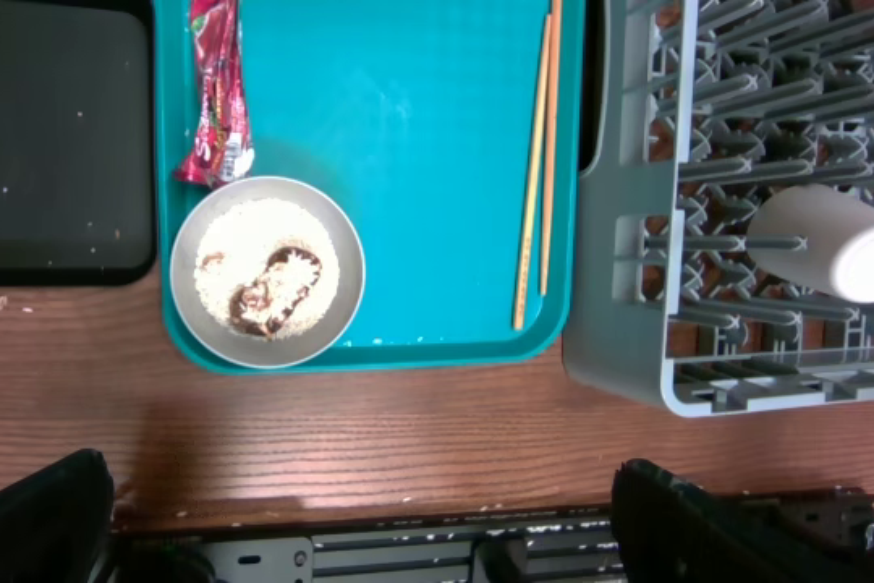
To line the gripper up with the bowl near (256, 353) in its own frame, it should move 0.070 m left and 0.114 m down.
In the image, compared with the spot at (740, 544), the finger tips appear higher.
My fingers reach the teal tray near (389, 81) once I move 0.018 m right, 0.042 m up and 0.336 m forward.
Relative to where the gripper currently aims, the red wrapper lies 0.087 m left and 0.005 m up.
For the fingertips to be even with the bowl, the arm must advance 0.219 m.
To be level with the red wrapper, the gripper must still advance 0.251 m.
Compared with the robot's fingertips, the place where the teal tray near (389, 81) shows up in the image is higher.
